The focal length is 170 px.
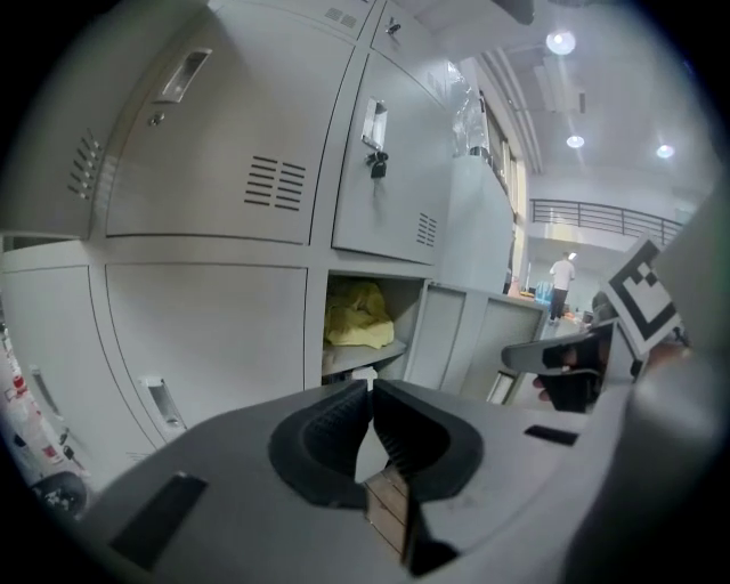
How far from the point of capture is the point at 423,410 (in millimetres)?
65

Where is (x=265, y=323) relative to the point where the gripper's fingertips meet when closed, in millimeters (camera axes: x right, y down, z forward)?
(-140, -14, 91)

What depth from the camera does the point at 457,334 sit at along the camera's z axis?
338 mm

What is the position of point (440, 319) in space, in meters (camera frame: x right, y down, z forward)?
(0.168, 0.062, 0.375)

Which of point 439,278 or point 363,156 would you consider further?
point 439,278

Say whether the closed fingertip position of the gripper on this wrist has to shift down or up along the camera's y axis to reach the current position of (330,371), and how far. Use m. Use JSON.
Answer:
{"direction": "down", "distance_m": 0.113}

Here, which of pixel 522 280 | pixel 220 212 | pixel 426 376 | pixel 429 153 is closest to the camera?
pixel 220 212

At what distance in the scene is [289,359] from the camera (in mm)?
230

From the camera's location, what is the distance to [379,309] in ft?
1.82

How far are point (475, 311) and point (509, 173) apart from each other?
5064 millimetres

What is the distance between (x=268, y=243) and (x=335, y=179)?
0.13 m

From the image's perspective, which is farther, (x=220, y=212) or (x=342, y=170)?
(x=342, y=170)

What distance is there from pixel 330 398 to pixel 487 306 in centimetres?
34.0

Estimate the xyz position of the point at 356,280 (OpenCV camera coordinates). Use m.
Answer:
(-0.040, -0.046, 0.599)

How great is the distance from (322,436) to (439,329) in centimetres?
37.0

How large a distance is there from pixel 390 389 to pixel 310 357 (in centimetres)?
19.7

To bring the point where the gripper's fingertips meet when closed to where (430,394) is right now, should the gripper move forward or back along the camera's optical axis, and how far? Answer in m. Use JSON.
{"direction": "back", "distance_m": 0.031}

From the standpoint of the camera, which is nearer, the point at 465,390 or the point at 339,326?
the point at 465,390

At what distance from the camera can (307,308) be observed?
232 millimetres

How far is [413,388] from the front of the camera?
8.8 centimetres

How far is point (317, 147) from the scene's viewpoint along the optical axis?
0.608ft

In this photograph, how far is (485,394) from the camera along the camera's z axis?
0.974 feet

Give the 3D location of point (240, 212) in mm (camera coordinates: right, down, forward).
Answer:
(-144, -91, 158)

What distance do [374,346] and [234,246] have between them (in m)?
0.38

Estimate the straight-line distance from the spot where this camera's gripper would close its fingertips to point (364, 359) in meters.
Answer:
0.31

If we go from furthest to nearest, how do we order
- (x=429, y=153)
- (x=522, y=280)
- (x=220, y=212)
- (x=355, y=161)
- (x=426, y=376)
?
(x=522, y=280), (x=426, y=376), (x=429, y=153), (x=355, y=161), (x=220, y=212)

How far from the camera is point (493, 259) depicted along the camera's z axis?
49.1 centimetres
